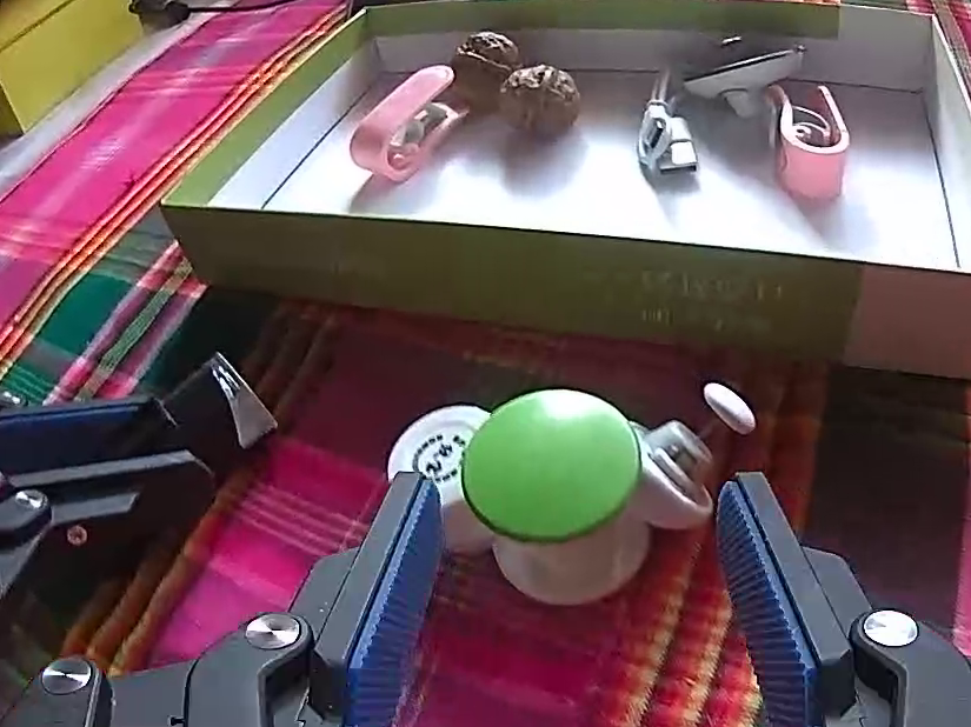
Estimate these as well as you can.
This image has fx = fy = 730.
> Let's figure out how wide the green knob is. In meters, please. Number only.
0.033
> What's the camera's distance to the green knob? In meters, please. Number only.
0.130
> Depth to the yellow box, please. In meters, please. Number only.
0.360
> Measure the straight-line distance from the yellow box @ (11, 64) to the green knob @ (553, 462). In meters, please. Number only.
0.482
